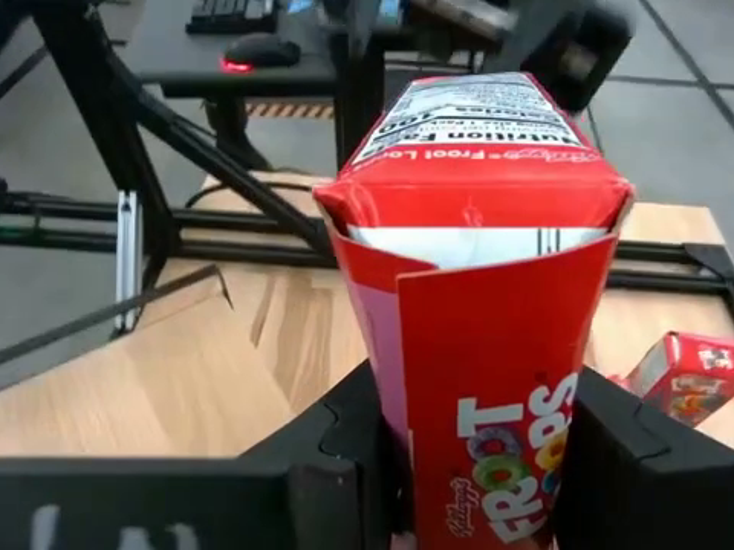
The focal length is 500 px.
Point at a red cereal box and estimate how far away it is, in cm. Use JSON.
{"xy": [476, 203], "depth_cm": 5.6}
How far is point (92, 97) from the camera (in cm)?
45.2
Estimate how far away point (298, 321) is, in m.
0.580
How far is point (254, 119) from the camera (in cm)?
232.6
